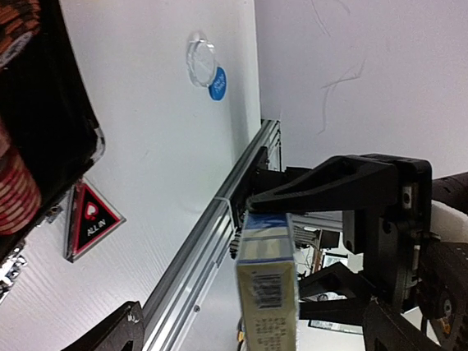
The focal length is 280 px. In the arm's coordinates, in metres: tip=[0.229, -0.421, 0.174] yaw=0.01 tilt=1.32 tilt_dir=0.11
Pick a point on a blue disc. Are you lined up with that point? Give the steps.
Blue disc: pixel (217, 88)
Going straight down, the gripper lands at: (254, 321)
Error right in the picture ≈ 0.316 m (measured in the arm's xy plane; from this camera angle, the point appears left of the landing spot)
Error up in the picture ≈ 0.069 m
Picture right, in the arm's axes = (cos(yaw), sin(yaw)) = (cos(0.01), sin(0.01)) = (1.000, 0.010)
Picture up, in the arm's axes = (-sin(yaw), cos(yaw)) = (-0.010, 1.000)
Move = error right × picture right + error up × picture up = 0.316 × (1.000, 0.010) + 0.069 × (-0.010, 1.000) = (0.315, 0.072) m
New position = tip + move = (0.229, -0.421) + (0.315, 0.072) = (0.544, -0.349) m
Length of the move = √(0.315² + 0.072²) = 0.323 m
Lined up (within 0.02 m)? 0.323 ≥ 0.02, so no
